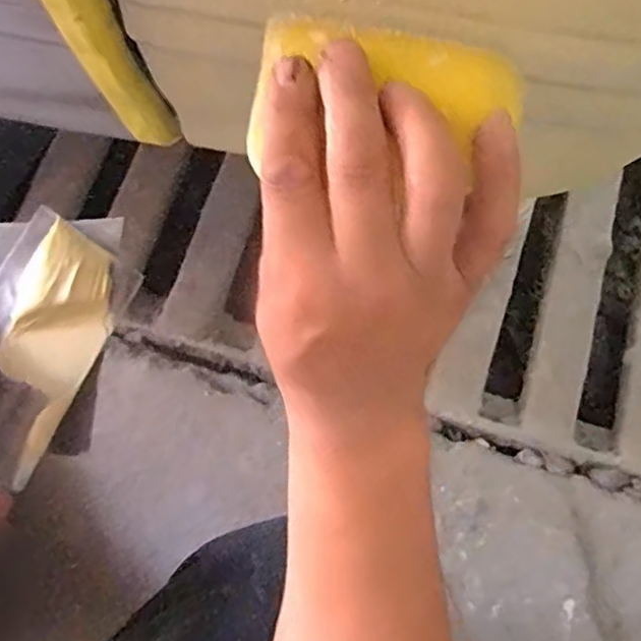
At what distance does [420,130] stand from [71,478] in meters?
0.688

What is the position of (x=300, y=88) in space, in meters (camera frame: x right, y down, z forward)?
(-0.007, -0.082, 0.224)

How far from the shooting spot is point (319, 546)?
0.273 metres

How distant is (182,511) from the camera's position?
785 millimetres

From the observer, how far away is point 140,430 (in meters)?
0.793

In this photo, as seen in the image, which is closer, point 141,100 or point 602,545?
point 141,100

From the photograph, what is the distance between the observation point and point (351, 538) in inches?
10.58

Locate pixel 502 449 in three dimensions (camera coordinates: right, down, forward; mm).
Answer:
(235, 166, 842)

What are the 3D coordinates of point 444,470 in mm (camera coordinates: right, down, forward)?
(155, 186, 816)

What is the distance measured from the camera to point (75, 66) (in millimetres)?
331

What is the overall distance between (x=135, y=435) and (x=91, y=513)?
96 millimetres

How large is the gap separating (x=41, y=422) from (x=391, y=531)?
0.652 feet

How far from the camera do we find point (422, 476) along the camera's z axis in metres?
0.270

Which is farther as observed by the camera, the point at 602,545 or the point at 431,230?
the point at 602,545

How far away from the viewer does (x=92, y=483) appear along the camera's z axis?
30.47 inches

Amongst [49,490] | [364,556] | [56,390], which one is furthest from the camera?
[49,490]

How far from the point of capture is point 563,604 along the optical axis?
30.33 inches

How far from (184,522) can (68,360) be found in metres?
0.478

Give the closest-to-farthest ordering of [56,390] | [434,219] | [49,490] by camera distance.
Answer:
[434,219], [56,390], [49,490]

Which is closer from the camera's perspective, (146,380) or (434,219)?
(434,219)

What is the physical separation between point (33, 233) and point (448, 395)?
0.594 metres

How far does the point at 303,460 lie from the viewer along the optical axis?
269 millimetres

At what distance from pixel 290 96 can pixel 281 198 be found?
0.122 feet
